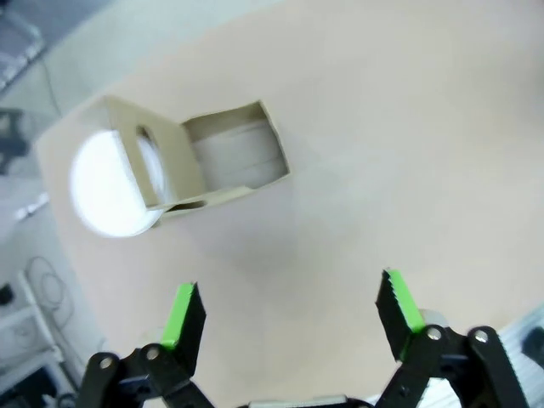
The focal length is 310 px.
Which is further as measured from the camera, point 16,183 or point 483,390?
point 16,183

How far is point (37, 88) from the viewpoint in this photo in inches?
53.80

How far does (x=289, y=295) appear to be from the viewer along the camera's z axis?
400 mm

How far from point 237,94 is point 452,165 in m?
0.309

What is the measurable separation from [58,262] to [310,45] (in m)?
1.681

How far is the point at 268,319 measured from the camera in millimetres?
404

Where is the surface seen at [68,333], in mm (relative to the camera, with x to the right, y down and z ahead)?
(-1180, 726, 1412)

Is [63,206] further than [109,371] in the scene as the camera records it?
Yes

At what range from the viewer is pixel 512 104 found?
0.356 m

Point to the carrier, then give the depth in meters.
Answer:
(230, 162), 0.396 meters

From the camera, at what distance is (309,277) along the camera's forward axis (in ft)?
1.300

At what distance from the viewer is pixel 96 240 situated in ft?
1.380

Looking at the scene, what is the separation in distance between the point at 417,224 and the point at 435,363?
0.340 metres

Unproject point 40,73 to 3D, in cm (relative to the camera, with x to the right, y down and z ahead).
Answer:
(-140.1, -81.7, 135.9)

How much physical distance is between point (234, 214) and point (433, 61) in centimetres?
35.7

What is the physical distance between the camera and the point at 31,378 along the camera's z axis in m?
1.125

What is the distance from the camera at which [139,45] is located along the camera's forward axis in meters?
1.306
